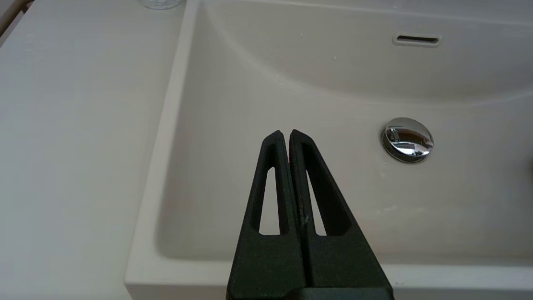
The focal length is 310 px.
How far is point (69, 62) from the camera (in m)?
0.383
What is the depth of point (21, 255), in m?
0.259
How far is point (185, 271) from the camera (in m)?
0.196
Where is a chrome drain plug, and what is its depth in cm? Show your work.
Location: (407, 139)
Opposite edges: (385, 127), (429, 154)
Apparent size = √((429 − 385)² + (154 − 127)²) = 52 px
Real size ≈ 6.9 cm
Distance from the camera = focal length × real size / apparent size = 310 × 6.9 / 52 = 41.1 cm
